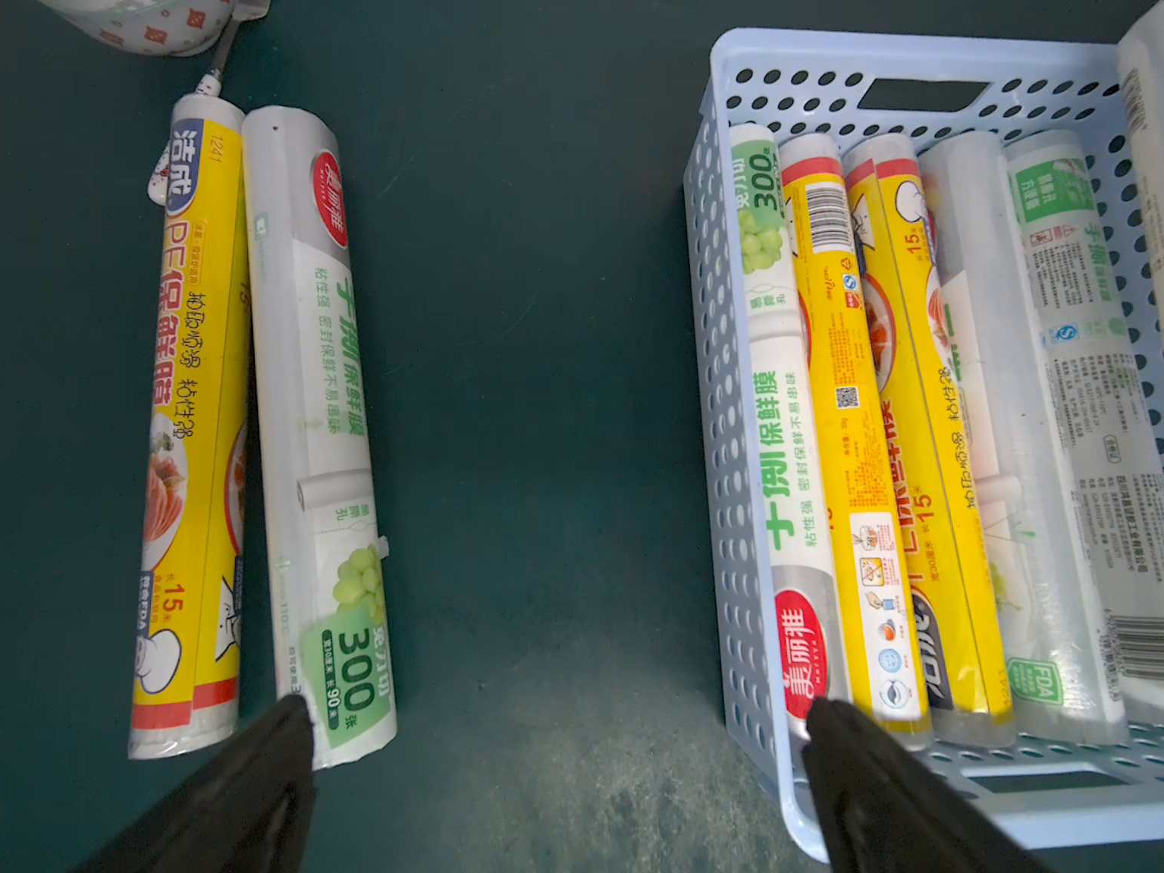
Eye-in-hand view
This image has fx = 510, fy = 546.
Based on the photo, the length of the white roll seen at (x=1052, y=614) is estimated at 0.294 m.
